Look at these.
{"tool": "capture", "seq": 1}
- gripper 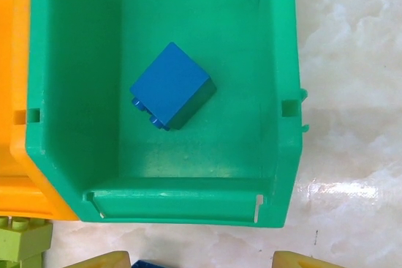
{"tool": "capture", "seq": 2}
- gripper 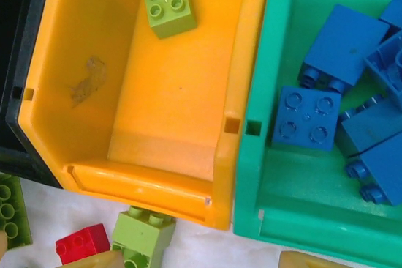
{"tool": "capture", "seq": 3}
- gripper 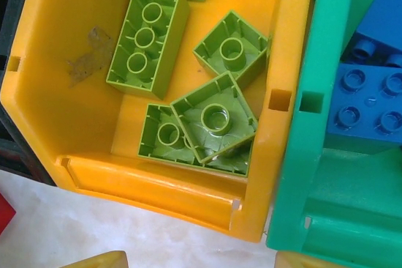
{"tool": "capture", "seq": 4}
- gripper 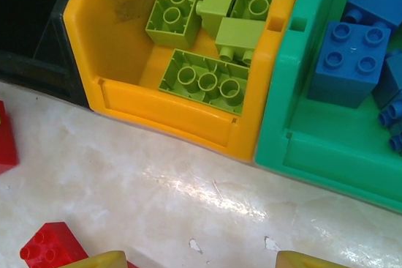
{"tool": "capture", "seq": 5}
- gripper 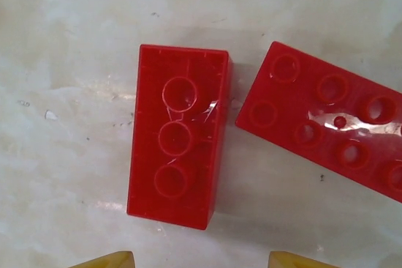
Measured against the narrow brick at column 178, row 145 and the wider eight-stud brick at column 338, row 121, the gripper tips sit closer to the narrow brick.
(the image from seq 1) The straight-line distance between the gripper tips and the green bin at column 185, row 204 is six centimetres.
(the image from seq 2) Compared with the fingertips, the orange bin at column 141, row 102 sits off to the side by five centimetres left.
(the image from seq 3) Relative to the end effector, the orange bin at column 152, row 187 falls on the left.
